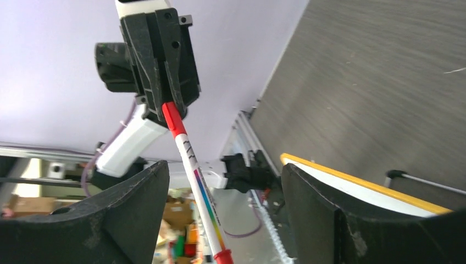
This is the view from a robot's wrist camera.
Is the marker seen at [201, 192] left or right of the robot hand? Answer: left
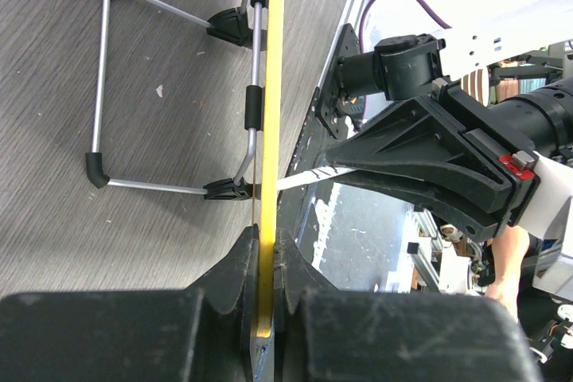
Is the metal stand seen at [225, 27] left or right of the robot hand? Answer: left
